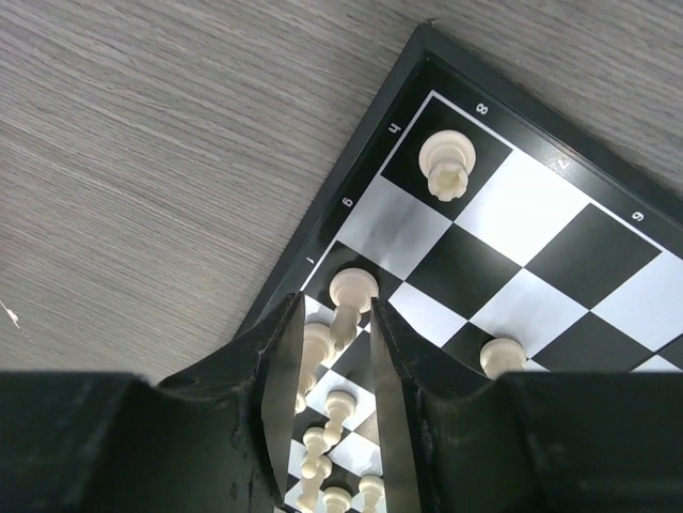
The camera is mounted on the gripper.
Query: Pick the nearer of pixel (x=263, y=34) and pixel (x=323, y=357).
Result: Pixel (x=263, y=34)
Query: How far back from the lens is pixel (x=95, y=290)?
Result: Around 9.1 inches
Query: Judging from the image, how far is pixel (x=95, y=290) from pixel (x=323, y=357)?
Result: Around 5.6 inches
Query: Find the distance between pixel (x=327, y=177) and the camera.
Result: Around 6.1 inches
Query: Distance of pixel (x=269, y=184) from the lens?
Result: Around 7.0 inches
Query: Which is further into the scene, pixel (x=577, y=171) or pixel (x=170, y=219)?
Result: Pixel (x=170, y=219)
Query: How far from pixel (x=577, y=171) is pixel (x=263, y=34)?
Result: Around 4.6 inches
